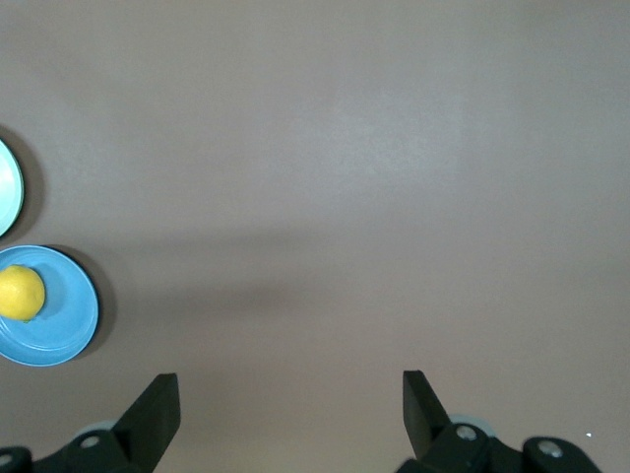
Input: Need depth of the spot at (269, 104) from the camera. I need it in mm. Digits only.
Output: 570
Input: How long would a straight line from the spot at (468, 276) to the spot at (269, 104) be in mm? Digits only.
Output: 410
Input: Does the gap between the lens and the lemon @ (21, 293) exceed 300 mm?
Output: yes
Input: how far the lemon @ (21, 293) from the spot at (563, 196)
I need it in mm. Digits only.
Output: 834
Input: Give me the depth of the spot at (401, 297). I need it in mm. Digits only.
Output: 614
